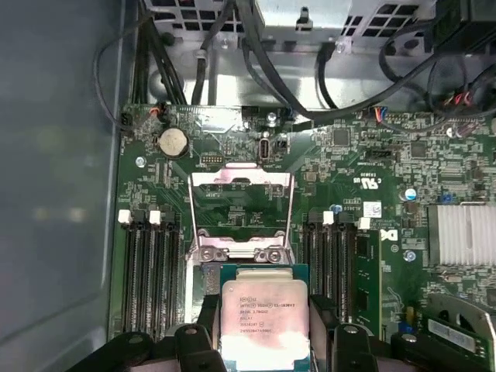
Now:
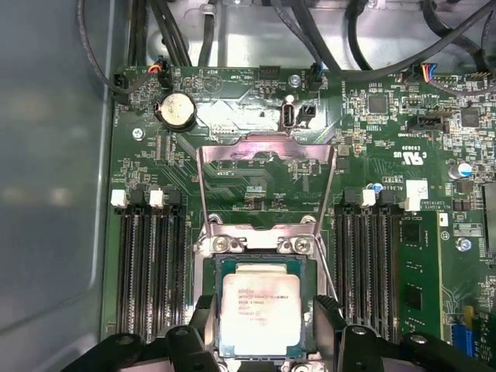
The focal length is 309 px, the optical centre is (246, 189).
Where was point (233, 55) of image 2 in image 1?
[221, 93]
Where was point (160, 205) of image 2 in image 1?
[158, 223]
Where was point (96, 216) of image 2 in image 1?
[106, 230]
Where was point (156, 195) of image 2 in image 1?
[154, 214]
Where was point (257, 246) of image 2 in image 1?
[238, 256]
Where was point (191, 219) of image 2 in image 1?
[184, 233]
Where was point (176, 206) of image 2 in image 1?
[171, 223]
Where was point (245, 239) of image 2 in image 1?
[227, 250]
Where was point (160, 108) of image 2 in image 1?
[158, 141]
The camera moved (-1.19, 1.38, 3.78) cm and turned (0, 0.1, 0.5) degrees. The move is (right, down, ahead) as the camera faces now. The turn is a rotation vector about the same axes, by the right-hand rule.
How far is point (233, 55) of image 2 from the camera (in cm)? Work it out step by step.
In image 1: (221, 93)
Lens distortion: small
Corrected for the turn = (221, 93) rotated by (0, -0.1, -0.5) degrees = (220, 93)
Parallax in y = 93 - 55 = 38 px
Pixels from centre = 93 - 189 = -96 px
Depth = (focal length * move down - pixels from centre * move ahead) / parallax = (309 * 1.38 - (-96) * 3.78) / 38 = (426.42 - (-362.88)) / 38 = 789.3 / 38 = 20.8 cm
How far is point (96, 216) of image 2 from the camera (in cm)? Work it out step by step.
In image 1: (106, 230)
Lens distortion: small
Corrected for the turn = (106, 230) rotated by (0, -0.1, -0.5) degrees = (106, 231)
Parallax in y = 231 - 216 = 15 px
Pixels from centre = 231 - 189 = 42 px
Depth = (focal length * move down - pixels from centre * move ahead) / parallax = (309 * 1.38 - 42 * 3.78) / 15 = (426.42 - 158.76) / 15 = 267.66 / 15 = 17.8 cm
